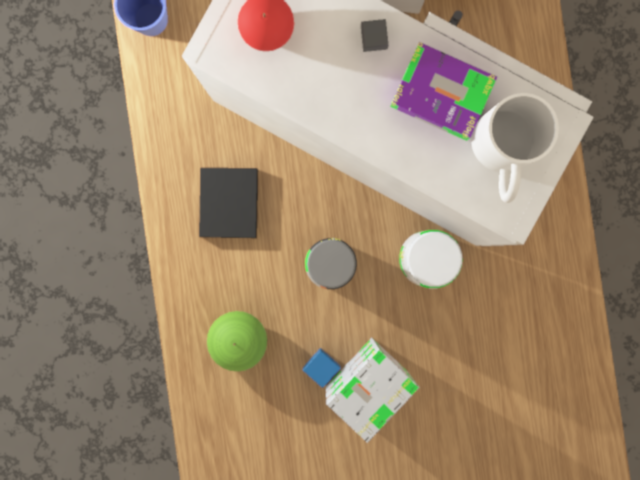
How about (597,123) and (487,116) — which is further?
(597,123)

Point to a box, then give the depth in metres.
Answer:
[443,91], 1.049 metres

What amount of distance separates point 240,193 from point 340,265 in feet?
0.668

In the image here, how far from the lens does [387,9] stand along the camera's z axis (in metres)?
1.078

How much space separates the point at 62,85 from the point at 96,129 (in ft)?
0.377

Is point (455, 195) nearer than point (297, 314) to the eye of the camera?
Yes

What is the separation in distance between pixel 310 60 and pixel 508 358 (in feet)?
1.707

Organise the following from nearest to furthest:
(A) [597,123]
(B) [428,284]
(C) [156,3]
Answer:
(B) [428,284] < (C) [156,3] < (A) [597,123]

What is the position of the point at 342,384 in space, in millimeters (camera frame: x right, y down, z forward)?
(27, 177, 1209)

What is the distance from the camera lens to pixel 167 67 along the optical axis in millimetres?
1351

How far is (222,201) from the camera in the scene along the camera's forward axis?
1326 millimetres

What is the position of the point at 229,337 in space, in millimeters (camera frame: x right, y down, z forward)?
(-117, 126, 1274)

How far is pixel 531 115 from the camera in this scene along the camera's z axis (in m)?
1.038

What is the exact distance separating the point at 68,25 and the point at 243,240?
3.019 ft

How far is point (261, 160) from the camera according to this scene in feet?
4.426

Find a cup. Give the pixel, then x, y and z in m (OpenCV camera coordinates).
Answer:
(142, 15), at (-0.242, -0.306, 1.347)

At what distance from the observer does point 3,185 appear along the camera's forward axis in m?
2.035

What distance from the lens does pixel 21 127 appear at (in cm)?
203.7

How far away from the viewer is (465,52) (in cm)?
107.8
